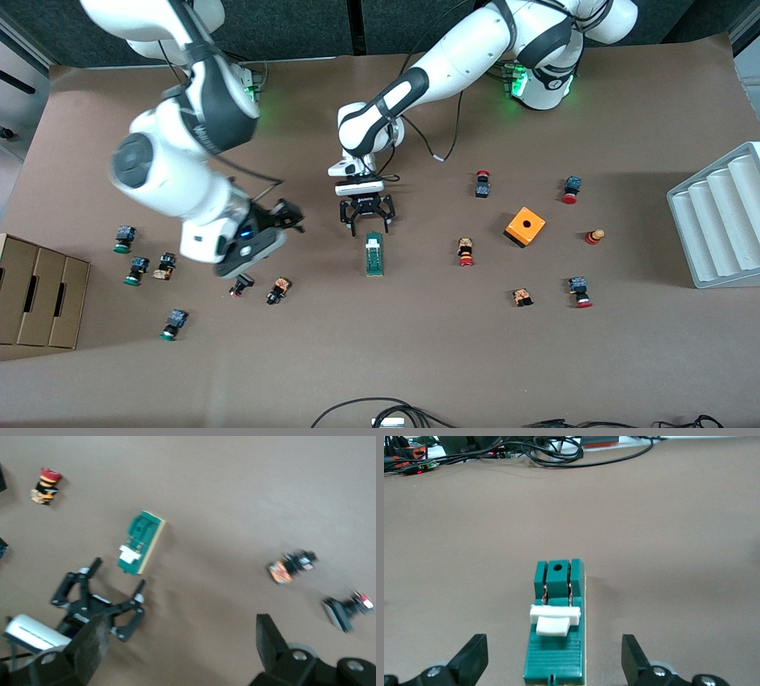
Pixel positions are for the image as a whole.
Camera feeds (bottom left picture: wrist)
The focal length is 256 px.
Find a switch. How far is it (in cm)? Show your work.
Location: (139, 542)
Edges: (125, 572), (152, 513)
Size in pixels = √((152 − 125)² + (572 − 513)²) = 65 px
Actual size ≈ 12.5 cm
Depth = focal length × actual size / size in pixels = 256 × 12.5 / 65 = 49.2 cm
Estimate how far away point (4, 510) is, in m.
0.603
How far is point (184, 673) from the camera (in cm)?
49.6
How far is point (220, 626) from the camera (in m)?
0.477
